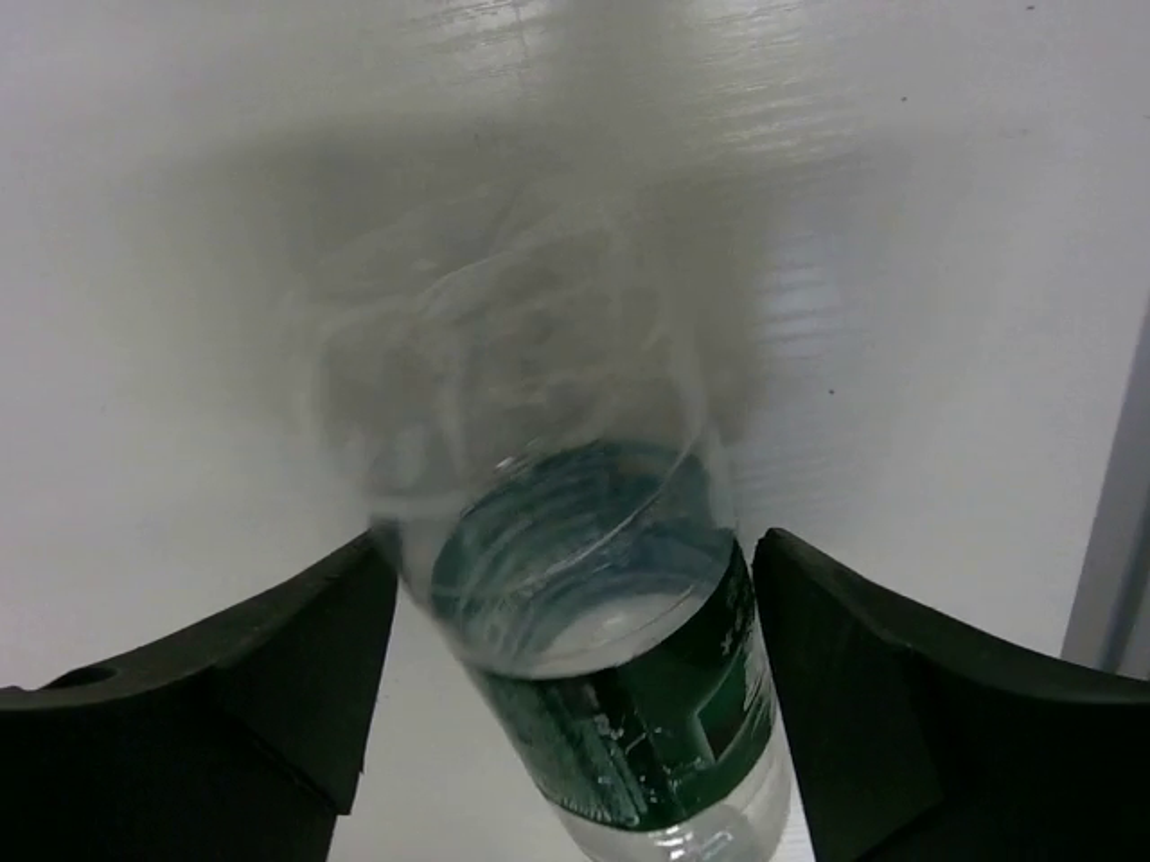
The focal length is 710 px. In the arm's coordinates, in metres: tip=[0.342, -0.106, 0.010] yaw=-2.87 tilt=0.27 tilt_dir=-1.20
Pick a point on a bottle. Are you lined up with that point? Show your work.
Bottle: at (513, 404)
Where the gripper would land: (574, 542)
Offset right in the picture ≈ -0.013 m
Offset up in the picture ≈ 0.022 m
Picture right, in the arm's axes = (cos(yaw), sin(yaw)) = (cos(-2.87), sin(-2.87)) = (-0.963, -0.268)
Picture up, in the arm's axes = (-sin(yaw), cos(yaw)) = (0.268, -0.963)
Move = offset right · picture right + offset up · picture up = -0.013 · (-0.963, -0.268) + 0.022 · (0.268, -0.963) = (0.018, -0.018) m
Goal = tip + move = (0.342, -0.106) + (0.018, -0.018) = (0.360, -0.124) m
Length of the move = √(0.018² + (-0.018)²) = 0.025 m
Lined up (within 0.02 m)? 0.025 ≥ 0.02, so no
